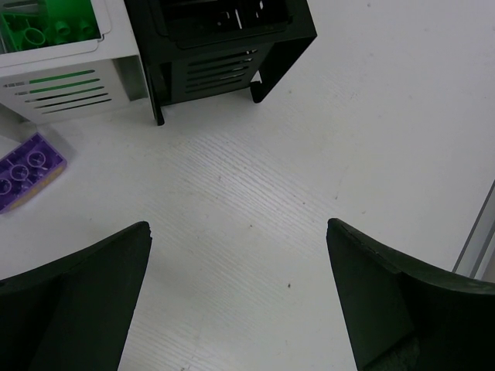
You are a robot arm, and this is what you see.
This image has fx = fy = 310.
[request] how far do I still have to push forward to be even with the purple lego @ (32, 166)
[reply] That'd be 9.1 centimeters.
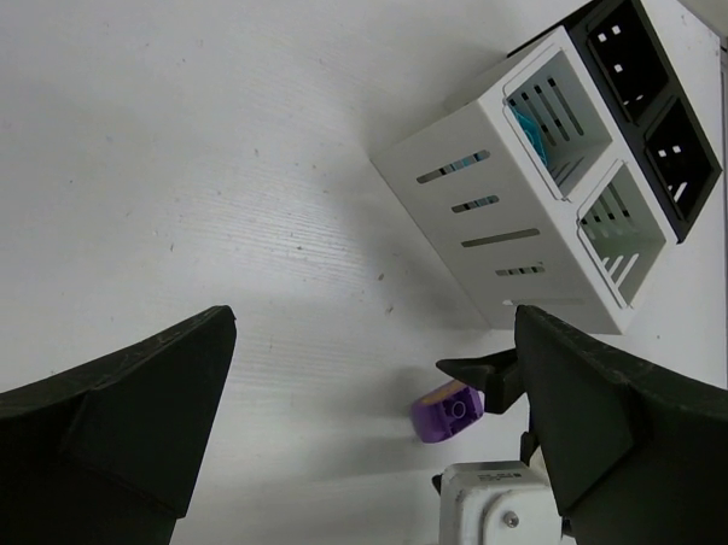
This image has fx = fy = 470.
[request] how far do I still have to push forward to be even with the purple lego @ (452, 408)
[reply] That'd be 6.4 centimeters.
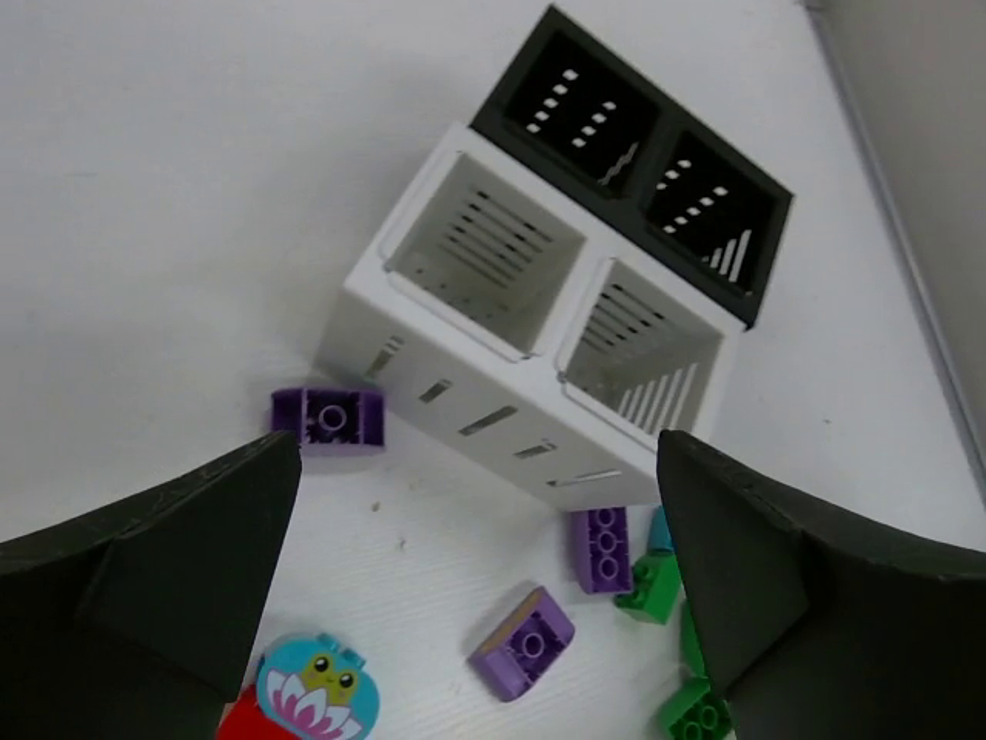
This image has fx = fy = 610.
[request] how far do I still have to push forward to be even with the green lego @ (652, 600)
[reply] That'd be 4.6 centimeters.
